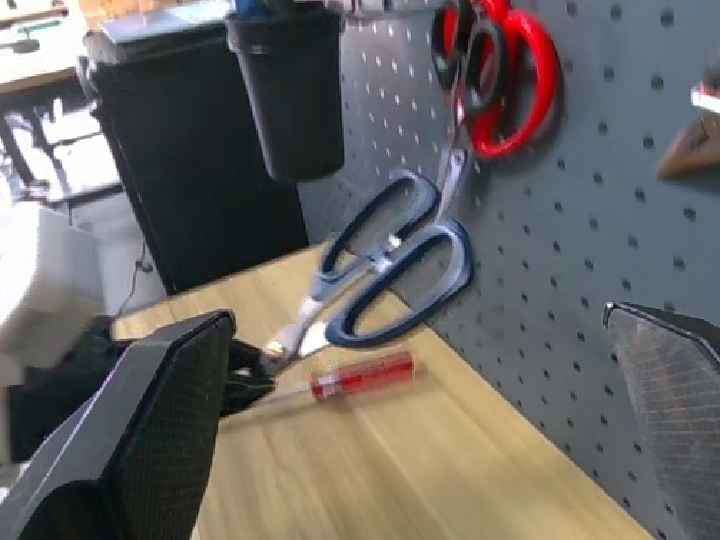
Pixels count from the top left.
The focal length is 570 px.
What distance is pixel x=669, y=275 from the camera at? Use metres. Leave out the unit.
0.246
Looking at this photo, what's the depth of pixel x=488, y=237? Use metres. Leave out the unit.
0.366
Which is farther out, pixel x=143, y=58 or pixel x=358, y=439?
pixel x=143, y=58
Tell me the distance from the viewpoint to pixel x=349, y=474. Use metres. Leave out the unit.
0.386
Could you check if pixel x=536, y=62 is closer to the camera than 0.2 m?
No.
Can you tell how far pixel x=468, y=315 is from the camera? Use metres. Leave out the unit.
0.427
